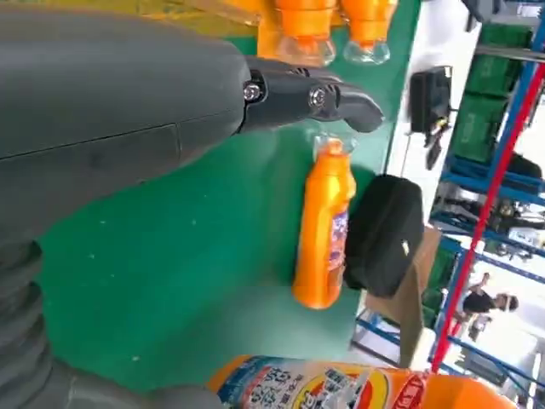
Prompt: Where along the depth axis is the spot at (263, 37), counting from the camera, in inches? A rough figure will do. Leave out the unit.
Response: 15

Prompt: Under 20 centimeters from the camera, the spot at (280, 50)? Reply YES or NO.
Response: NO

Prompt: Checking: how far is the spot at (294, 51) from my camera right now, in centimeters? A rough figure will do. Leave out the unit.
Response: 38

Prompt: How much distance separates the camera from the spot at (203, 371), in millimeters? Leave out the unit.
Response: 497

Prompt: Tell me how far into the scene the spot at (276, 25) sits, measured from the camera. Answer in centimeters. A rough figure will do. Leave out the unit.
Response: 39

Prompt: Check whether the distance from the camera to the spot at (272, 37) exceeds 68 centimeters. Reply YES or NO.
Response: NO

